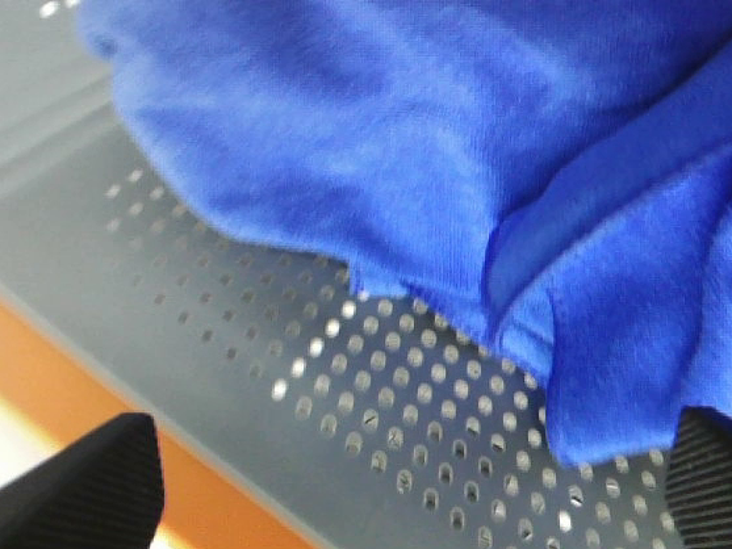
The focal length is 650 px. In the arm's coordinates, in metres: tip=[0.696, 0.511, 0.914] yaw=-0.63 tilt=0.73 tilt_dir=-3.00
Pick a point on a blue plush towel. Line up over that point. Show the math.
Blue plush towel: pixel (523, 170)
Going straight down, the gripper lands at: (553, 258)
Error right in the image ≈ -0.026 m
Error up in the image ≈ -0.010 m (as if seen from straight overhead; perspective puts the point's pixel above the landing spot)
Image right, in the arm's axes = (cos(yaw), sin(yaw)) = (cos(-0.63), sin(-0.63)) = (0.808, -0.589)
Image up, in the arm's axes = (-sin(yaw), cos(yaw)) = (0.589, 0.808)
Move = error right · image right + error up · image up = -0.026 · (0.808, -0.589) + (-0.010) · (0.589, 0.808) = (-0.027, 0.007) m
New position = tip + move = (0.696, 0.511) + (-0.027, 0.007) = (0.669, 0.518) m
Distance to move = √((-0.027)² + 0.007²) = 0.028 m
Already lined up (within 0.02 m)? 0.028 ≥ 0.02, so no
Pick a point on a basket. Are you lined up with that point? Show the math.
Basket: pixel (431, 445)
Going straight down, the gripper lands at: (553, 258)
Error right in the image ≈ -0.020 m
Error up in the image ≈ -0.088 m
Image right, in the arm's axes = (cos(yaw), sin(yaw)) = (cos(-0.63), sin(-0.63)) = (0.808, -0.589)
Image up, in the arm's axes = (-sin(yaw), cos(yaw)) = (0.589, 0.808)
Move = error right · image right + error up · image up = -0.020 · (0.808, -0.589) + (-0.088) · (0.589, 0.808) = (-0.068, -0.059) m
New position = tip + move = (0.696, 0.511) + (-0.068, -0.059) = (0.628, 0.452) m
Distance to move = √((-0.068)² + (-0.059)²) = 0.090 m
Lined up (within 0.02 m)? 0.090 ≥ 0.02, so no
